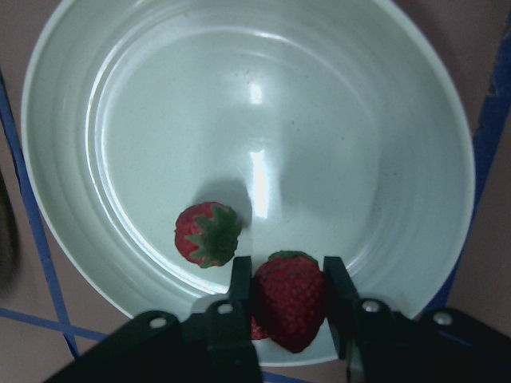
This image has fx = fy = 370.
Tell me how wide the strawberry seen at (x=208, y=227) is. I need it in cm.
Roughly 2.9 cm
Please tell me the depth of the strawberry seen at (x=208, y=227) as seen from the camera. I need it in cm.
Roughly 16.6 cm
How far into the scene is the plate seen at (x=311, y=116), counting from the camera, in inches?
Roughly 6.0 in
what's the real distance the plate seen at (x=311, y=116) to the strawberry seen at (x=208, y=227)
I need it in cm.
Roughly 6.6 cm
